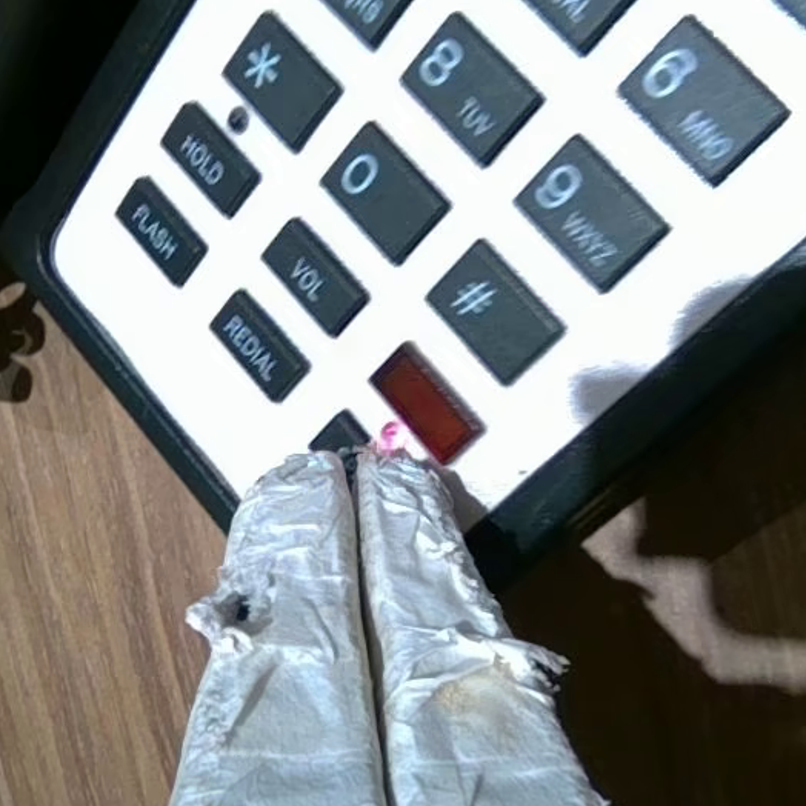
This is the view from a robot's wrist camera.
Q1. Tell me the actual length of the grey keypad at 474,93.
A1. 1.5 cm.

